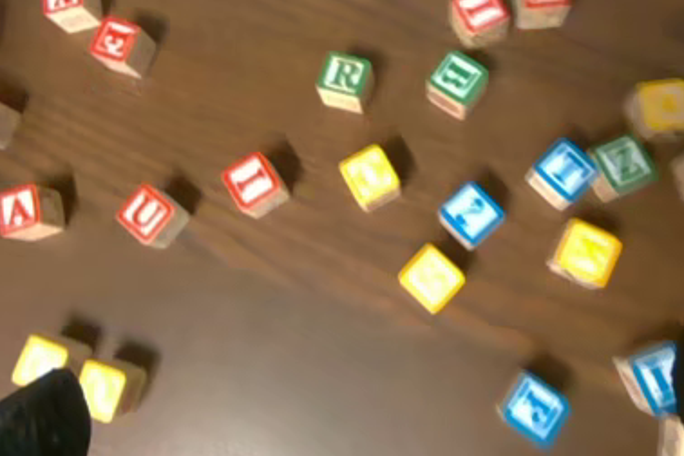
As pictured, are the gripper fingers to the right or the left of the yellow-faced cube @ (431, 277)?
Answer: Left
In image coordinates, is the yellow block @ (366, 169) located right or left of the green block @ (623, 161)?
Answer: Left
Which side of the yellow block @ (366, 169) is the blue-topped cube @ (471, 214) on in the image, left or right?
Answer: Right
